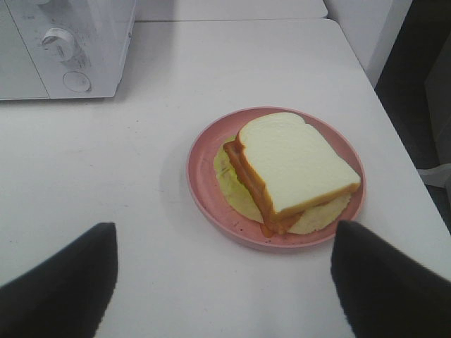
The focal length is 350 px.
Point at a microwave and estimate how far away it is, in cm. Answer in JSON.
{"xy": [63, 47], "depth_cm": 43.2}
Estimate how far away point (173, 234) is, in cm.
39.3
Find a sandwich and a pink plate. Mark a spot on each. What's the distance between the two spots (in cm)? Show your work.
Sandwich: pixel (279, 161), depth ≈ 39.4 cm
Pink plate: pixel (243, 230), depth ≈ 38.9 cm
Difference in the image plane ≈ 8.6 cm
Depth difference = 39.4 - 38.9 = 0.5 cm
Straight-line distance = sqrt(difference in the image plane^2 + depth difference^2) = sqrt(8.6^2 + 0.5^2) = 8.6 cm
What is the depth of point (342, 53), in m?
0.626
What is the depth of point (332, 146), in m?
0.444
